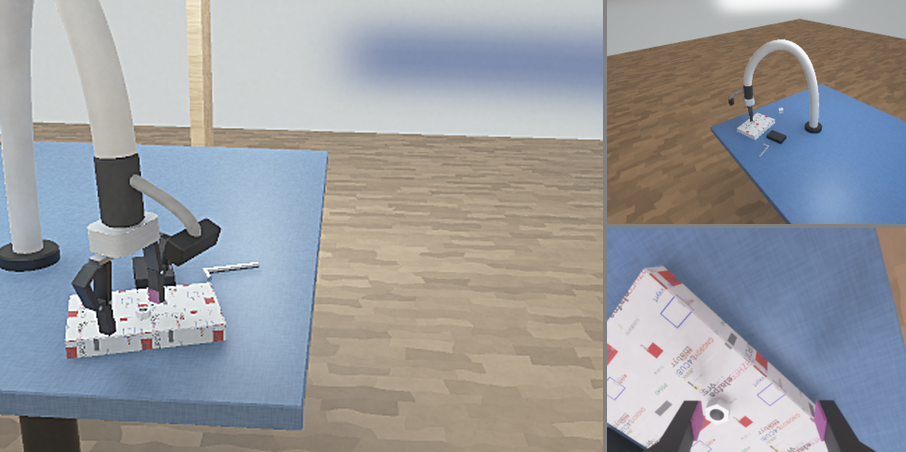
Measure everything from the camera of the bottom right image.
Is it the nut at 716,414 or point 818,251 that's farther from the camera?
the nut at 716,414

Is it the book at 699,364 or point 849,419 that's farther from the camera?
point 849,419

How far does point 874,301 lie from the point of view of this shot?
13.4 cm

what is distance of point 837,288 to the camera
13.3 cm

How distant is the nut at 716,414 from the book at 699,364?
4.1 cm

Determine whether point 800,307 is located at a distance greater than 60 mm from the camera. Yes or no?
yes

